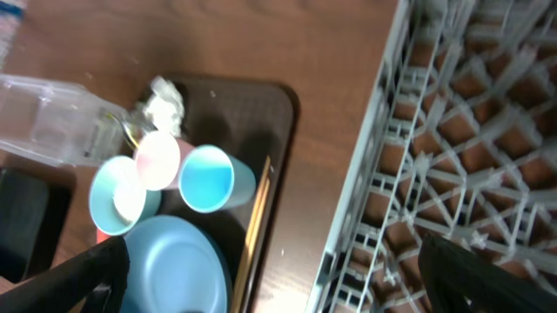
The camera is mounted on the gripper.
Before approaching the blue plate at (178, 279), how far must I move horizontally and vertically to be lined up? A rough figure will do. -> Left 6 inches and down 11 inches
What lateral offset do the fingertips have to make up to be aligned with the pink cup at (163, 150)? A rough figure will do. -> Left 6 inches
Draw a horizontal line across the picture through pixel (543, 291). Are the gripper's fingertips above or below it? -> Above
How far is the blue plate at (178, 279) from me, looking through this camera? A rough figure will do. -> 16 inches
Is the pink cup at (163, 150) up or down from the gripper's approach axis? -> Down
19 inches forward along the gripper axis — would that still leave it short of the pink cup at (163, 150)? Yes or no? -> No
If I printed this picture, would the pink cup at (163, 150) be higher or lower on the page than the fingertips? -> Higher
